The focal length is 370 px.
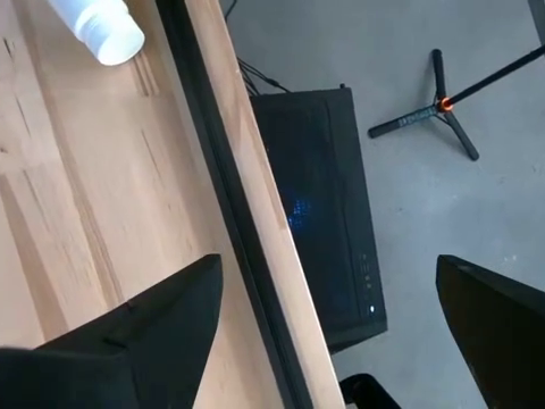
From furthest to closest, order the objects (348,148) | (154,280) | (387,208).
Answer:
(387,208) → (348,148) → (154,280)

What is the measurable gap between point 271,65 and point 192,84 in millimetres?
938

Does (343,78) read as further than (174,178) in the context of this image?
Yes

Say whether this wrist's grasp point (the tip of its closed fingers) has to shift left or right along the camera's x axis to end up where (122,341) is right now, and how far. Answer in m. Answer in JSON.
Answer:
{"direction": "left", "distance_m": 0.043}

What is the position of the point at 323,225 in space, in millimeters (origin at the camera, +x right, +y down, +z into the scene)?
(90, 37, 642)

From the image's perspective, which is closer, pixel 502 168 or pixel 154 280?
pixel 154 280

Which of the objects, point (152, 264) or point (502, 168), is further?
point (502, 168)

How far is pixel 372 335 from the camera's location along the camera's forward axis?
0.642 meters

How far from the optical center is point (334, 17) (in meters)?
1.178

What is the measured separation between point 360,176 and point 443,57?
0.829 metres

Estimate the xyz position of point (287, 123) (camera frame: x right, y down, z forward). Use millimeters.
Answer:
(28, -142, 646)

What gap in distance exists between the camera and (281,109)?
25.45 inches

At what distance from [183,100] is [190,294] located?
230 millimetres

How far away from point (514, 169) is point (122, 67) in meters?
1.338

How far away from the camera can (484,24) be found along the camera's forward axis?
1238 millimetres

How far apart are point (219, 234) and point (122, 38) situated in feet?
0.489

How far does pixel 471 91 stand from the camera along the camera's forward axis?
3.162 ft

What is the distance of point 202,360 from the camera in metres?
0.091

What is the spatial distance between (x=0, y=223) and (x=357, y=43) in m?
1.159

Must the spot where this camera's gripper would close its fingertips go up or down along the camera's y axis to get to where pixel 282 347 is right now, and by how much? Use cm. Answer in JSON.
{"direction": "down", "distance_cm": 8.8}

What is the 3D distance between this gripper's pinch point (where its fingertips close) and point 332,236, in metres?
0.543

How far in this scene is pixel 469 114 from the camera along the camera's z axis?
1.207m

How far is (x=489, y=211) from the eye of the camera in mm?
1192

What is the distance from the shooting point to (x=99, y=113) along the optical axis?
27.6 centimetres

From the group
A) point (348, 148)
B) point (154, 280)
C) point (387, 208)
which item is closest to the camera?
point (154, 280)

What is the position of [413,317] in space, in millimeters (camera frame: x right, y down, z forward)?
(450, 359, 1134)

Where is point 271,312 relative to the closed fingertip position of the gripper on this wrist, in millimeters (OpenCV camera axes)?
(-19, 62, 168)
